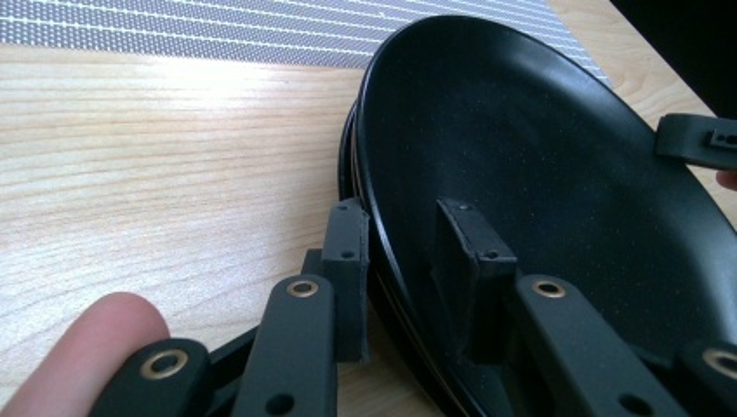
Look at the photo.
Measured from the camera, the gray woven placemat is 22.3 cm away.
